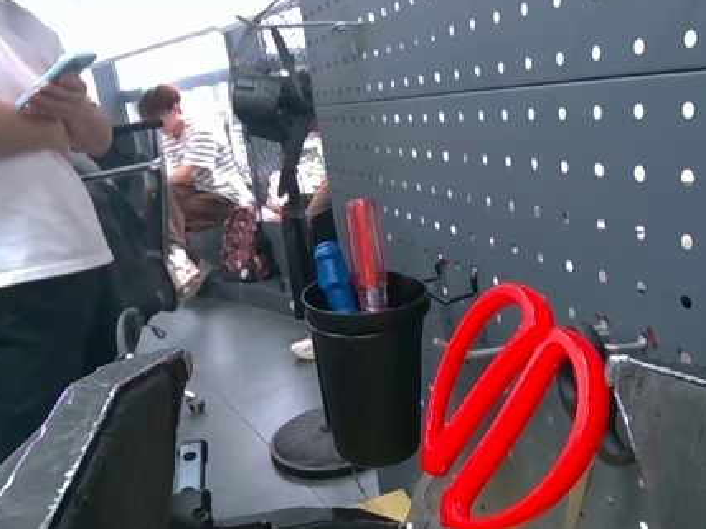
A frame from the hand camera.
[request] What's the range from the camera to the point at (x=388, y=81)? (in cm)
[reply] 48
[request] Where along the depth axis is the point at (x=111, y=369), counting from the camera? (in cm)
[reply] 9
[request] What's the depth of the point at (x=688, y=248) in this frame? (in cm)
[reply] 25
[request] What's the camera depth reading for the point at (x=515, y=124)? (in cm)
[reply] 34
